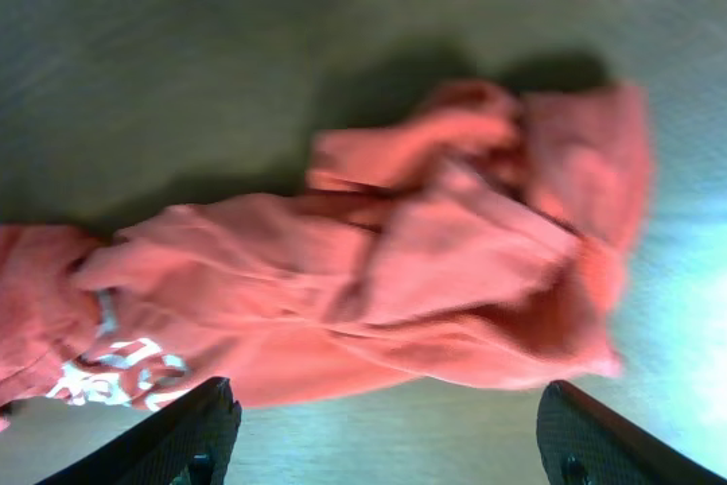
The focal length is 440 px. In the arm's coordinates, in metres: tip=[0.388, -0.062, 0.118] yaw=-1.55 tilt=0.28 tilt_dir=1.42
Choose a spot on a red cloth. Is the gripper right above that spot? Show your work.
Red cloth: pixel (434, 270)
Spot straight below the gripper: (451, 242)
Gap right in the image ≈ -0.006 m
Gap up in the image ≈ -0.014 m
Image right, in the arm's axes = (cos(yaw), sin(yaw)) = (cos(-1.55), sin(-1.55)) = (0.021, -1.000)
Image up, in the arm's axes = (-sin(yaw), cos(yaw)) = (1.000, 0.021)
Move = gap right × image right + gap up × image up = -0.006 × (0.021, -1.000) + (-0.014) × (1.000, 0.021) = (-0.014, 0.006) m
Goal = tip + move = (0.388, -0.062) + (-0.014, 0.006) = (0.374, -0.056) m
Distance to move = √((-0.014)² + 0.006²) = 0.015 m
Lined up (within 0.02 m)? 0.015 < 0.02, so yes
